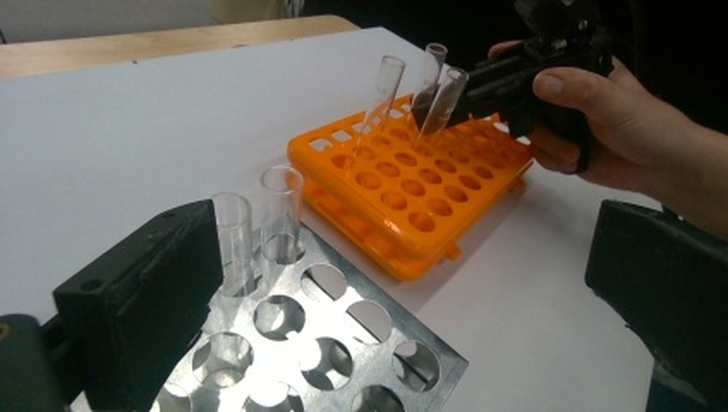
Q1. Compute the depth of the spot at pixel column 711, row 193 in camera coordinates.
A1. Estimated at 26.5 centimeters.

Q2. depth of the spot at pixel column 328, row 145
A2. Estimated at 30.7 centimeters.

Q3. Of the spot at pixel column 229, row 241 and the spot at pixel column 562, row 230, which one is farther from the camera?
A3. the spot at pixel column 562, row 230

